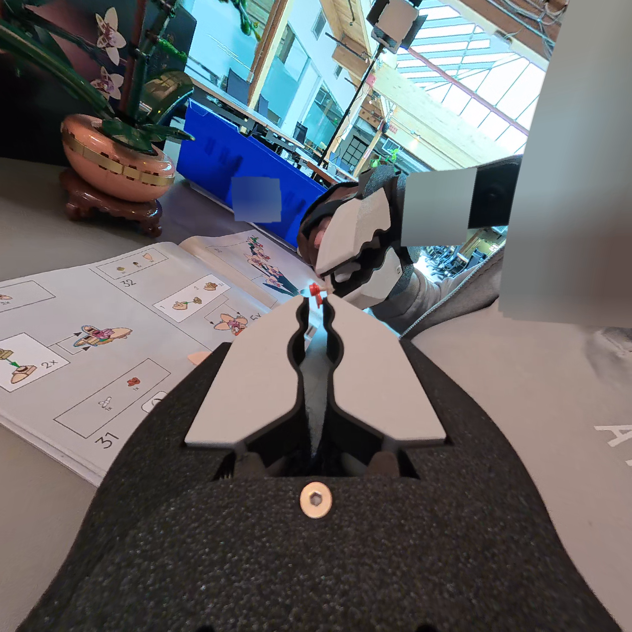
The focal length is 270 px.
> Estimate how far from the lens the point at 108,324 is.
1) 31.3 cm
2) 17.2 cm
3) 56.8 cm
2
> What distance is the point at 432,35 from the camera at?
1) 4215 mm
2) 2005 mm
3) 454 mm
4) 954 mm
1
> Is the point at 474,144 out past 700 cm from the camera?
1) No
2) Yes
1
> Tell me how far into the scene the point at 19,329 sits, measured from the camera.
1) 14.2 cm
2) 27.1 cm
1
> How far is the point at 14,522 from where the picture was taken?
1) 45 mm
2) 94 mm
2
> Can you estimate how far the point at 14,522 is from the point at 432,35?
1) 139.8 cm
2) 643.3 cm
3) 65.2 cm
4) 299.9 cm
2
